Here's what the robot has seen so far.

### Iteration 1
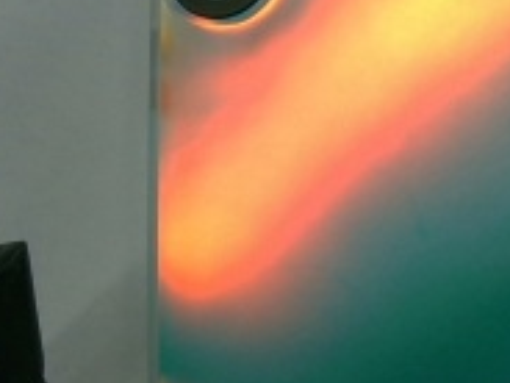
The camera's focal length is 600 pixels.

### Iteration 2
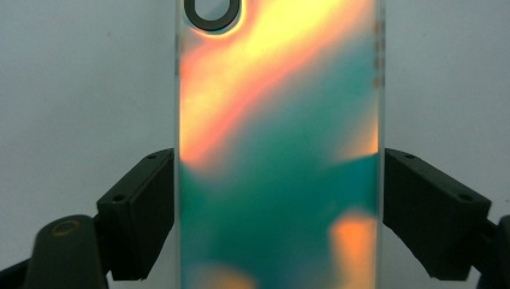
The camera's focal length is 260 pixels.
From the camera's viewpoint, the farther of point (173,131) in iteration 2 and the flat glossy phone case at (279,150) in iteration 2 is point (173,131) in iteration 2.
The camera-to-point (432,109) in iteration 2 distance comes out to 0.12 m.
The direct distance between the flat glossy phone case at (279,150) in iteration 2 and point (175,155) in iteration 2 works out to 0.03 m.
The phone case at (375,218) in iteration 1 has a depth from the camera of 0.11 m.
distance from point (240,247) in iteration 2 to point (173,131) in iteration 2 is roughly 0.07 m
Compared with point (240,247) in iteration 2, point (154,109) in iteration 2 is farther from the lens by 0.04 m.
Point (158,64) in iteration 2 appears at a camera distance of 0.12 m.
